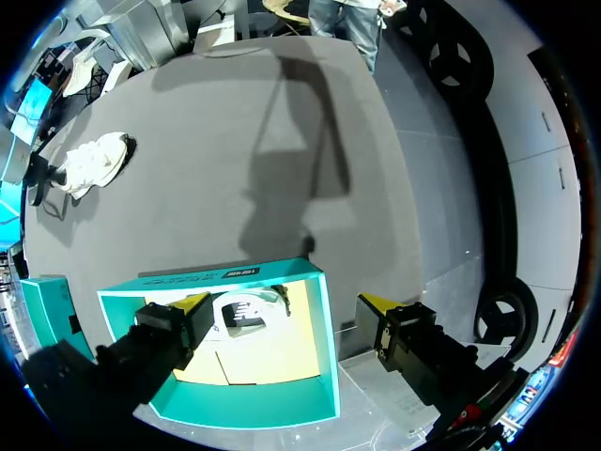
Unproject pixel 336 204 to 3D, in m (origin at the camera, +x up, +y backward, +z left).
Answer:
(0.040, -0.384, -0.084)

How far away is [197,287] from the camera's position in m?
0.219

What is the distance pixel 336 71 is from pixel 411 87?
5.441ft

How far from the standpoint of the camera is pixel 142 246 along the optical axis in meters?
0.337

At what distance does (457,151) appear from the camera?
1.342 m

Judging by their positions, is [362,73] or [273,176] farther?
[362,73]

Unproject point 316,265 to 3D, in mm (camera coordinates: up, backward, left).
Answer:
(-77, -374, -44)

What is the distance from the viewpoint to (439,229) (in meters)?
1.280

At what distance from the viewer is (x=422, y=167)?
1.278 m

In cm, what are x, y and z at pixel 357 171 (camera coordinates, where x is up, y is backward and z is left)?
(11.2, -39.2, -13.3)

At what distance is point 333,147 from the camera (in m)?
0.389

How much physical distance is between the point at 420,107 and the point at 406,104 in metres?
0.186

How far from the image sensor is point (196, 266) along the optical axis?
34.9cm

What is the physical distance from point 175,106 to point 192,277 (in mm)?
396

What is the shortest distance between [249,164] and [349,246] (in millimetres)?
254

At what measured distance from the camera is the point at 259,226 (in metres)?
0.366

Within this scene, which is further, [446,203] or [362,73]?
[446,203]

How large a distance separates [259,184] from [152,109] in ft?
1.210

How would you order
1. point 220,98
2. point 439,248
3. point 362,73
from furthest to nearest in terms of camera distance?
point 439,248, point 362,73, point 220,98

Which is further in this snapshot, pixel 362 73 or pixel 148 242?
pixel 362 73

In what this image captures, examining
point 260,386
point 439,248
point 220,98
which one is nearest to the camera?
point 260,386

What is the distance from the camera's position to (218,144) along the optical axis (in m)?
0.363

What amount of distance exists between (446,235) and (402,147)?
80.8cm
